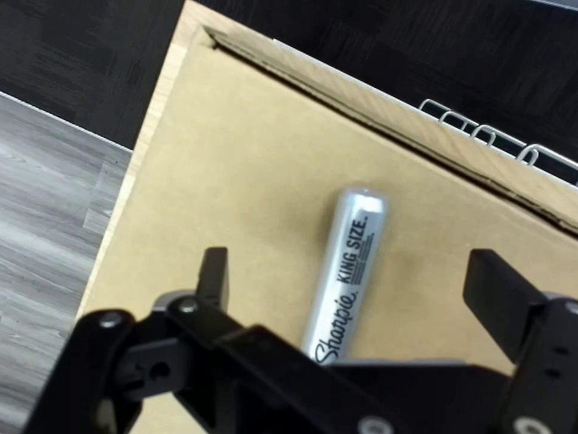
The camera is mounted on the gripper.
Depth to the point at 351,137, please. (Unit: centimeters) approx. 18.4 centimeters
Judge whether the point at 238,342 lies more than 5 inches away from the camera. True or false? false
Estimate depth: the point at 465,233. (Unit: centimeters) approx. 19.8 centimeters
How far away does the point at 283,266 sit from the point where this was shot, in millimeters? approx. 201 millimeters
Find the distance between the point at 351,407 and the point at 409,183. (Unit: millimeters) approx. 132 millimeters
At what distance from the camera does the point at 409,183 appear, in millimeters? approx. 190 millimeters
